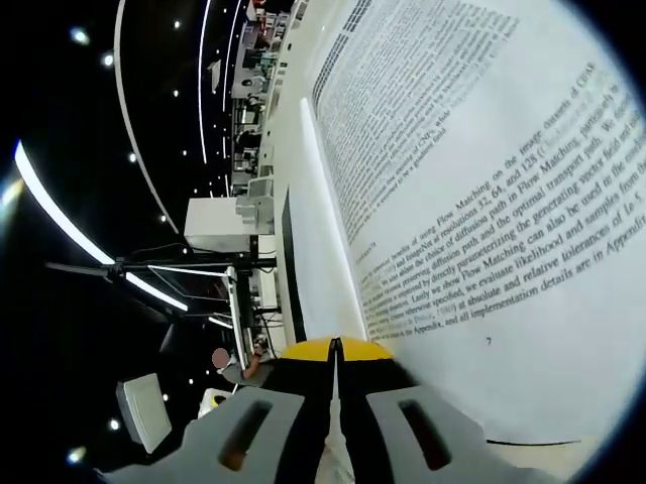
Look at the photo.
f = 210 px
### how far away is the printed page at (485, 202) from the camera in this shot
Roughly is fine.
It's about 0.04 m away.

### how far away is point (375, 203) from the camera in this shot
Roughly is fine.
It's about 0.09 m away.

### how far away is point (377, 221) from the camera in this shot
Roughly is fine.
It's about 0.09 m away.

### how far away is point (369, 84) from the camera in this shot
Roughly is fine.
It's about 0.08 m away.

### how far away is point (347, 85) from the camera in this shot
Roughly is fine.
It's about 0.11 m away.

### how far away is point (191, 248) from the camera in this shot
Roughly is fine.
It's about 4.29 m away.

